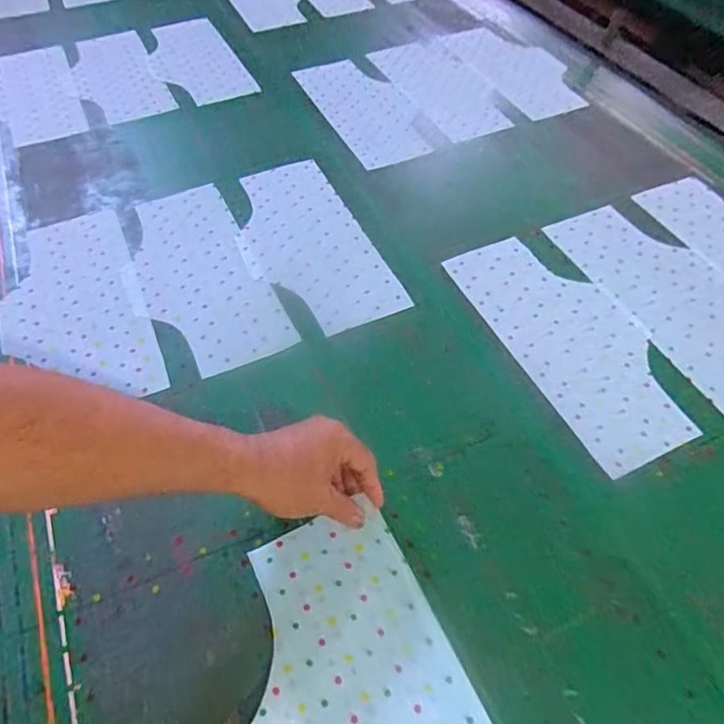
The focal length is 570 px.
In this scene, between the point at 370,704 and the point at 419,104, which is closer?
the point at 370,704

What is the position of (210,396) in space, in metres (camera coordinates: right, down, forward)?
(-0.170, 0.035, 0.627)

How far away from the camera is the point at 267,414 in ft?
2.03

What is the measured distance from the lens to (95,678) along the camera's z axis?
18.85 inches

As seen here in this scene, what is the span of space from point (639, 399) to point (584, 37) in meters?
1.08

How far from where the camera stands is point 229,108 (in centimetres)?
97.7

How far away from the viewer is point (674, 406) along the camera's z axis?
2.133 ft

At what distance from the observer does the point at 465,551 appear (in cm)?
55.2

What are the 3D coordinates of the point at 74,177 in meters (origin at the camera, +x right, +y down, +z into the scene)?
(-0.459, -0.297, 0.852)

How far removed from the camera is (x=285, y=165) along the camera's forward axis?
2.876 ft

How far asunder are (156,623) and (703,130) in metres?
1.13

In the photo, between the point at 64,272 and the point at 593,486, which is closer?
the point at 593,486

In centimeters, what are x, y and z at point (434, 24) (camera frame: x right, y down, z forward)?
(16.2, -76.3, 121.5)

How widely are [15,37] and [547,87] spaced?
1.16 metres

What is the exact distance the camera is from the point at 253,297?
2.339ft

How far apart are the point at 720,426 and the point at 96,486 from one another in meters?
0.61

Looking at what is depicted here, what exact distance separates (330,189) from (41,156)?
0.50 m

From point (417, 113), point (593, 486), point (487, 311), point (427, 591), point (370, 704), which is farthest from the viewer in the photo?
point (417, 113)

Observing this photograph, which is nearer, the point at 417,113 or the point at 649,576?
the point at 649,576

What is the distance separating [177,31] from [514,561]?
121.8 cm

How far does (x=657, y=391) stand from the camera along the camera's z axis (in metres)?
0.66

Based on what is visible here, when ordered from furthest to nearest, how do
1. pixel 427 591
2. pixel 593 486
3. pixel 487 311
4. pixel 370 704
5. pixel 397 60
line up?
pixel 397 60 → pixel 487 311 → pixel 593 486 → pixel 427 591 → pixel 370 704

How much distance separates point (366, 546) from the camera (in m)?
0.55
